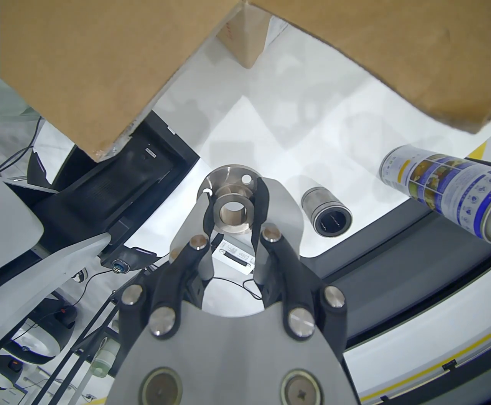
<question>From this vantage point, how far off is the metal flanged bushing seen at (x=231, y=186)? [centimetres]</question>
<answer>Estimated at 12.7 centimetres.</answer>
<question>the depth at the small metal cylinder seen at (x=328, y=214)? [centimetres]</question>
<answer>Approximately 25.8 centimetres.</answer>
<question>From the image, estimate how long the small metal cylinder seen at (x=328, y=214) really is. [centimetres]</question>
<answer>Around 8.2 centimetres long.</answer>
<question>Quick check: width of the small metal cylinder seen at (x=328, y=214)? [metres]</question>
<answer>Maybe 0.050 metres.</answer>
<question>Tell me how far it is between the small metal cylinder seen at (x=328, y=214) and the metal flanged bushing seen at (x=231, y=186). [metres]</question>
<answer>I'd say 0.191 metres.</answer>
